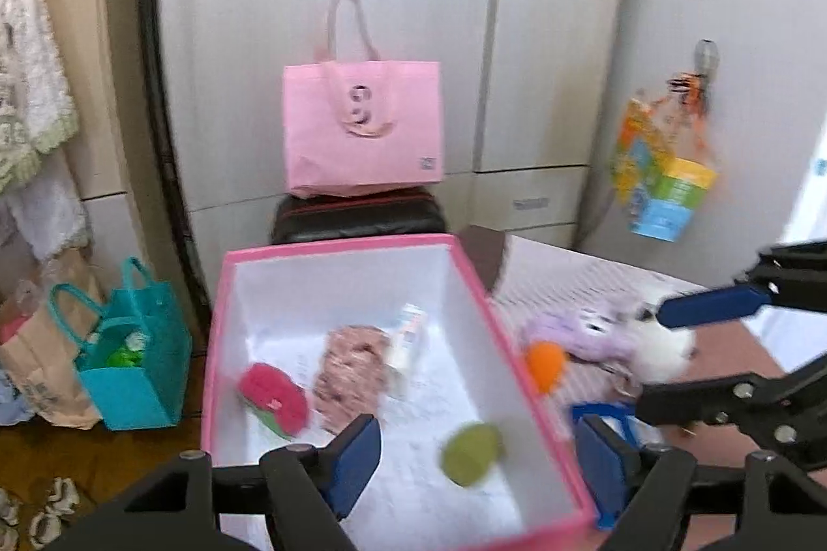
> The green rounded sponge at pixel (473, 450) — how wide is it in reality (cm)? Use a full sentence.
To grasp the green rounded sponge at pixel (473, 450), the gripper must open about 3.7 cm.
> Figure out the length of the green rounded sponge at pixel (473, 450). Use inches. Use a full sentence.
The object referred to as the green rounded sponge at pixel (473, 450) is roughly 2.1 in long.
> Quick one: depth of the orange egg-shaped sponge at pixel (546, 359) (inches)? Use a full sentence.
The orange egg-shaped sponge at pixel (546, 359) is at a depth of 17.3 in.
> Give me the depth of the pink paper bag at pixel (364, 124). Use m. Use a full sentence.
In this image, the depth of the pink paper bag at pixel (364, 124) is roughly 0.881 m.
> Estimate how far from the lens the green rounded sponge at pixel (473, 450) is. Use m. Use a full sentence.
Measured from the camera, the green rounded sponge at pixel (473, 450) is 0.355 m away.
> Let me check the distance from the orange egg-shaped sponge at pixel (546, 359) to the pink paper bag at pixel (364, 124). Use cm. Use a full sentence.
The segment joining the orange egg-shaped sponge at pixel (546, 359) and the pink paper bag at pixel (364, 124) has a length of 66.2 cm.
